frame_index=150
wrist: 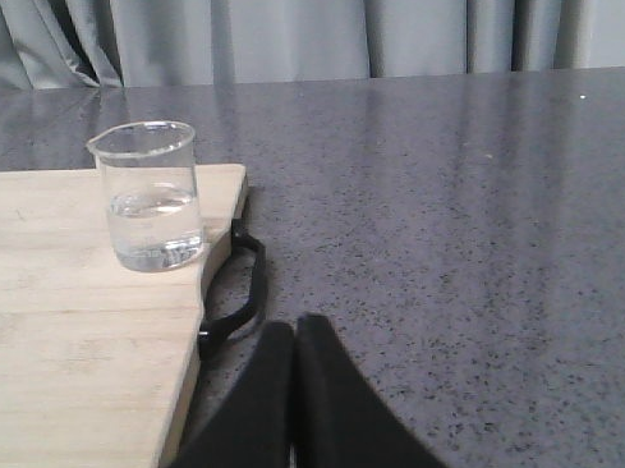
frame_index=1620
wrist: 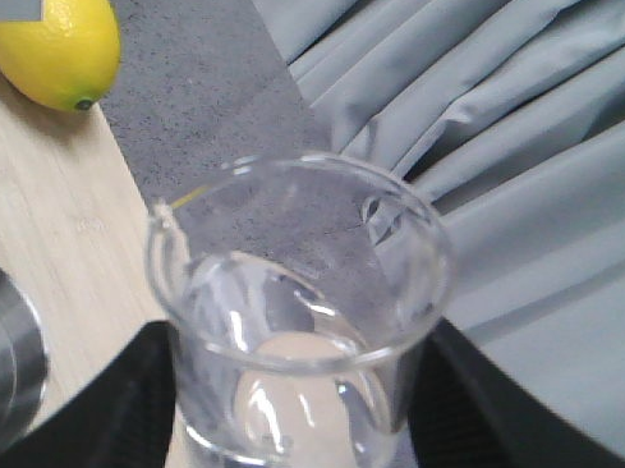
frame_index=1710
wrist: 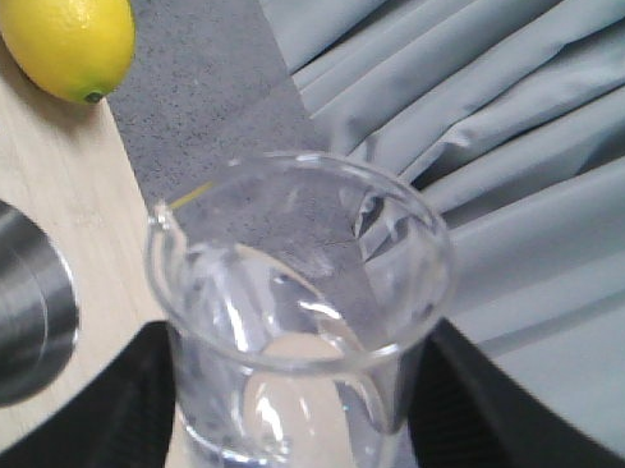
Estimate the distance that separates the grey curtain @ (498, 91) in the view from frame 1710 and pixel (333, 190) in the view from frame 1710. Roughly 500 millimeters
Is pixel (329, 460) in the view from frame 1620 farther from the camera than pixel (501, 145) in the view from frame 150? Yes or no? No
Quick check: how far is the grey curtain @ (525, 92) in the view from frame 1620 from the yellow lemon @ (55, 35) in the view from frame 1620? Roughly 408 millimeters
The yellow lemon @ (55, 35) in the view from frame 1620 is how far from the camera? Roughly 287 millimeters
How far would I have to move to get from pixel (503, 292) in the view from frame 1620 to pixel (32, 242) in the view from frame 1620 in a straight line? Roughly 459 millimeters
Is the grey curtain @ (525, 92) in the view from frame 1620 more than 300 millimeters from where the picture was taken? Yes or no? Yes
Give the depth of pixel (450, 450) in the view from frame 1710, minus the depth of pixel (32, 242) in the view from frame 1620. -193 millimeters
